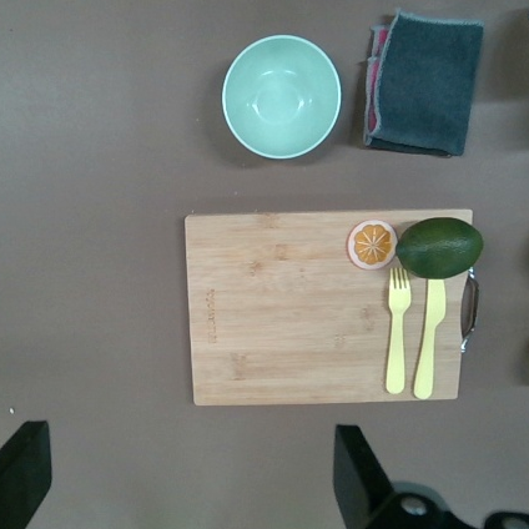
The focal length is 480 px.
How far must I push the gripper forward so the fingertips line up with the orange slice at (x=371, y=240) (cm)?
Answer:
39.1 centimeters.
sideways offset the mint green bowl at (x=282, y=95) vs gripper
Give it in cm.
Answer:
7.3 centimeters right.
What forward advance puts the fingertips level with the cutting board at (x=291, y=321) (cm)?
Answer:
40.7 centimeters.
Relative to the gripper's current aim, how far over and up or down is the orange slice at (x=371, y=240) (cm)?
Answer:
17.6 centimeters right, then 3.8 centimeters up.
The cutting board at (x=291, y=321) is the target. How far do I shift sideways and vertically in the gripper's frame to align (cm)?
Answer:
8.9 centimeters right, then 6.0 centimeters down.
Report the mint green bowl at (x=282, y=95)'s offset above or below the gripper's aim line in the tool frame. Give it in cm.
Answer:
19.6 centimeters up.
